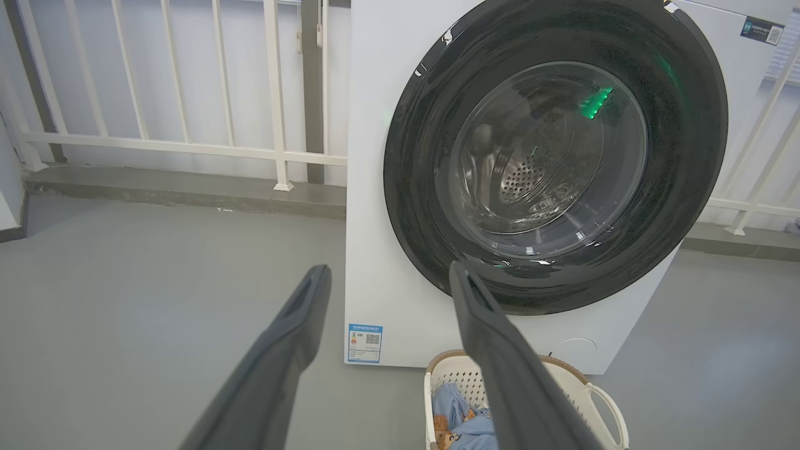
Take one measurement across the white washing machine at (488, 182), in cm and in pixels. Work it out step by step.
Real size ≈ 50.3 cm
Endpoints: (347, 179), (712, 187)
Size in the image = √((712 − 347)² + (187 − 179)²) = 365 px
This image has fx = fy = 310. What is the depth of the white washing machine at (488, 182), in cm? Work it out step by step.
Depth = focal length × real size ÷ size in the image = 310 × 50.3 ÷ 365 = 42.7 cm
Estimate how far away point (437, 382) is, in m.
0.522
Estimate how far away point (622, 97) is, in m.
0.400
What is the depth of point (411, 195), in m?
0.435
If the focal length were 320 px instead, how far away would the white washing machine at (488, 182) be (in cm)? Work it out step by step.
Depth = focal length × real size ÷ size in the image = 320 × 50.3 ÷ 365 = 44.1 cm
